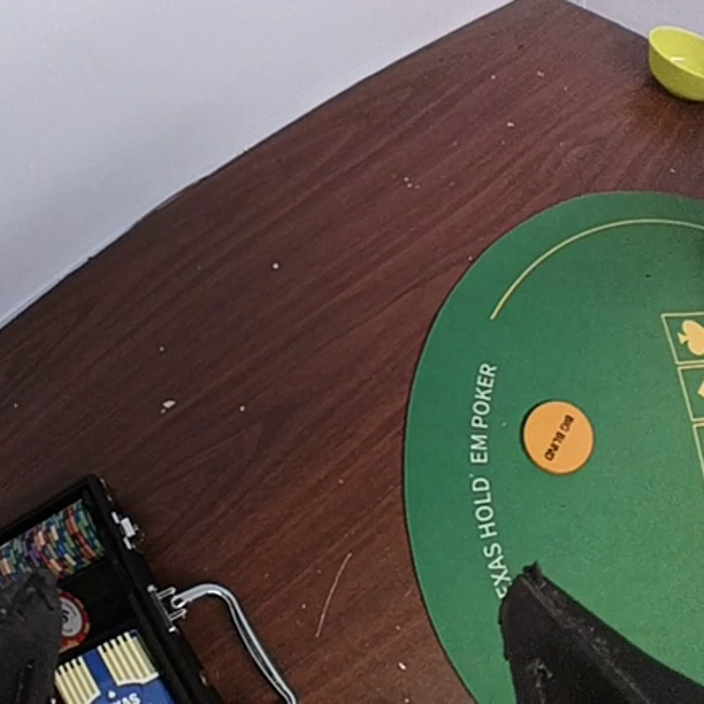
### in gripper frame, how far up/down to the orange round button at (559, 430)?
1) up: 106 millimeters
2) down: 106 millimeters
2

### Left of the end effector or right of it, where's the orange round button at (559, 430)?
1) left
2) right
2

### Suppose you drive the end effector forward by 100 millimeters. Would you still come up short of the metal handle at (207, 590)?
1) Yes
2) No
1

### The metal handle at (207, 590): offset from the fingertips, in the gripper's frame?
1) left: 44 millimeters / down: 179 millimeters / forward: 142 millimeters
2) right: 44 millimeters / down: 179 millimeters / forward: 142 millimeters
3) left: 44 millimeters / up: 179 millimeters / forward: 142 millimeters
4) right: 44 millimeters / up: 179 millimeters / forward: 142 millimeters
1

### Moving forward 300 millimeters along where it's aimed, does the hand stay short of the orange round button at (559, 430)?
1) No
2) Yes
1

